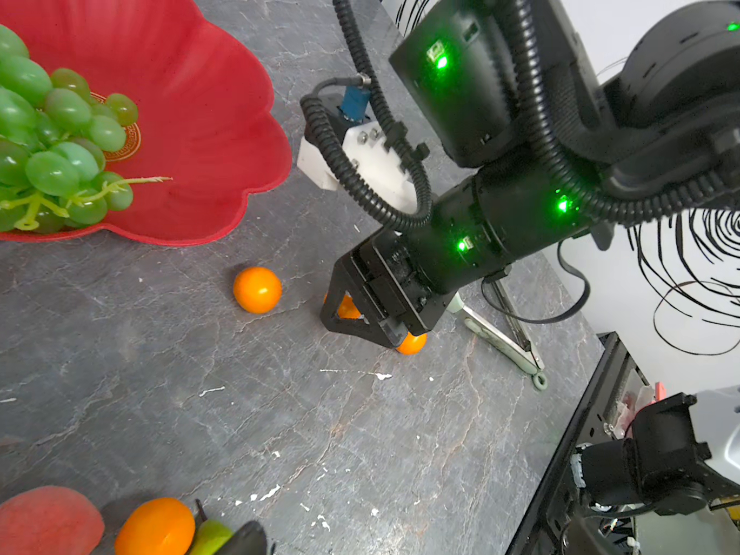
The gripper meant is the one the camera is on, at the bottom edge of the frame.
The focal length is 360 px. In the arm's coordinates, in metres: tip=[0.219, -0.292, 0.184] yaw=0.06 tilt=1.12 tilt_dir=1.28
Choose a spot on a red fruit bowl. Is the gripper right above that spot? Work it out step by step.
Red fruit bowl: at (146, 50)
Going straight down, the gripper lands at: (245, 554)
Gap right in the picture ≈ -0.156 m
Gap up in the picture ≈ 0.329 m
Picture right, in the arm's axes = (cos(yaw), sin(yaw)) = (cos(0.06), sin(0.06)) = (0.998, 0.060)
Picture up, in the arm's axes = (-sin(yaw), cos(yaw)) = (-0.060, 0.998)
Move = gap right × picture right + gap up × picture up = -0.156 × (0.998, 0.060) + 0.329 × (-0.060, 0.998) = (-0.175, 0.319) m
Goal = tip + move = (0.219, -0.292) + (-0.175, 0.319) = (0.044, 0.027) m
Distance to move = √((-0.175)² + 0.319²) = 0.364 m
Lined up (within 0.02 m)? 0.364 ≥ 0.02, so no
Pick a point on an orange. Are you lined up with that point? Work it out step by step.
Orange: at (153, 541)
Going straight down, the gripper lands at: (245, 554)
Gap right in the picture ≈ -0.050 m
Gap up in the picture ≈ 0.004 m
Picture right, in the arm's axes = (cos(yaw), sin(yaw)) = (cos(0.06), sin(0.06)) = (0.998, 0.060)
Picture up, in the arm's axes = (-sin(yaw), cos(yaw)) = (-0.060, 0.998)
Move = gap right × picture right + gap up × picture up = -0.050 × (0.998, 0.060) + 0.004 × (-0.060, 0.998) = (-0.050, 0.001) m
Goal = tip + move = (0.219, -0.292) + (-0.050, 0.001) = (0.169, -0.291) m
Distance to move = √((-0.050)² + 0.001²) = 0.050 m
Lined up (within 0.02 m)? 0.050 ≥ 0.02, so no
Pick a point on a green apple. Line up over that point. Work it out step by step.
Green apple: at (211, 536)
Going straight down, the gripper lands at: (245, 554)
Gap right in the picture ≈ -0.025 m
Gap up in the picture ≈ 0.006 m
Picture right, in the arm's axes = (cos(yaw), sin(yaw)) = (cos(0.06), sin(0.06)) = (0.998, 0.060)
Picture up, in the arm's axes = (-sin(yaw), cos(yaw)) = (-0.060, 0.998)
Move = gap right × picture right + gap up × picture up = -0.025 × (0.998, 0.060) + 0.006 × (-0.060, 0.998) = (-0.025, 0.004) m
Goal = tip + move = (0.219, -0.292) + (-0.025, 0.004) = (0.194, -0.288) m
Distance to move = √((-0.025)² + 0.004²) = 0.025 m
Lined up before the move (within 0.02 m)? 0.025 ≥ 0.02, so no
